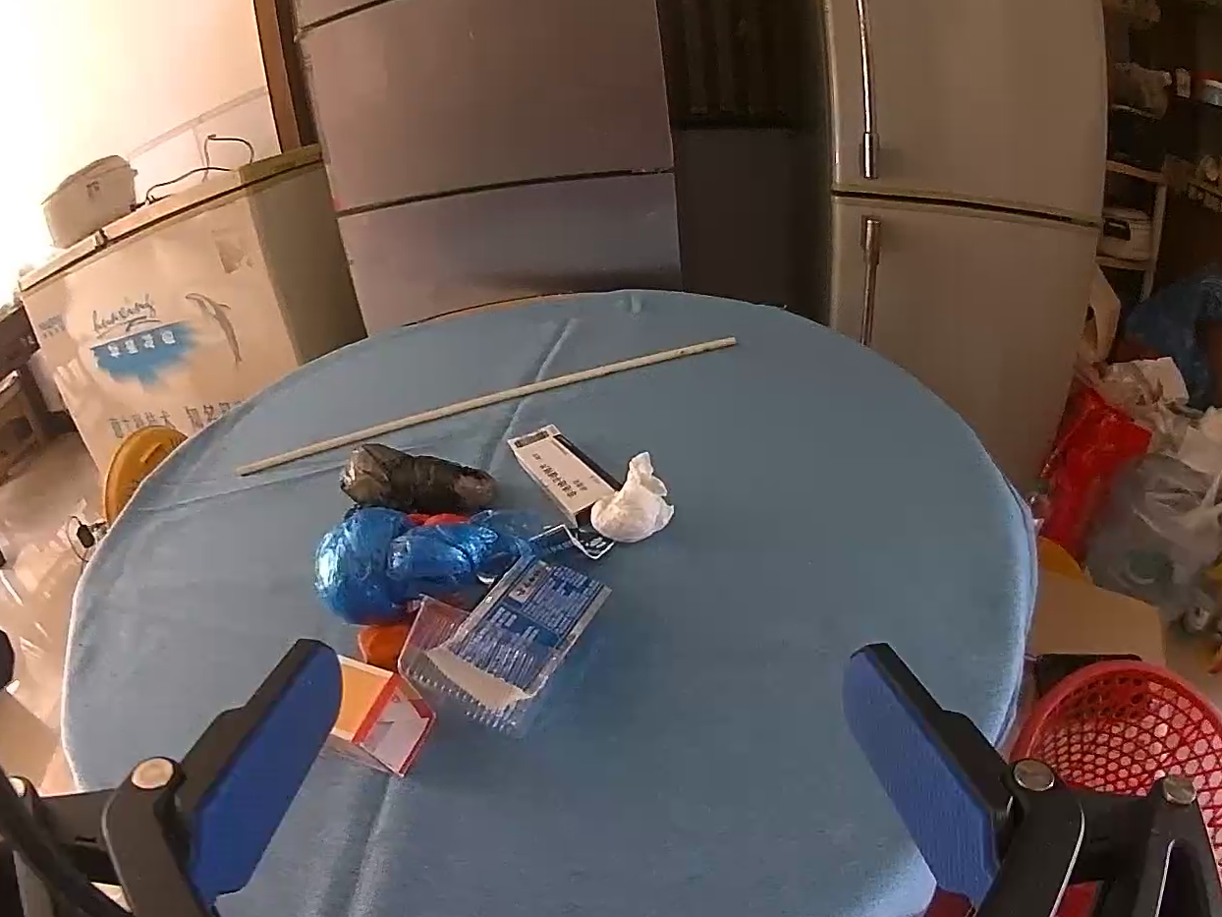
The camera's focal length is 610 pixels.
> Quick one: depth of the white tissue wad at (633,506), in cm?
40.7 cm
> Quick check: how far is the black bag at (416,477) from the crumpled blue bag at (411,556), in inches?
5.0 in
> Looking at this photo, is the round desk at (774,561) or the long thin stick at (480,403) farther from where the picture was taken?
the long thin stick
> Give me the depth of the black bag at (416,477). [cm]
44.0 cm
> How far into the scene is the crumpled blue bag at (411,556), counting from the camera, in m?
0.323 m
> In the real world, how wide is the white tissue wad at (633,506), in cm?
5.6 cm
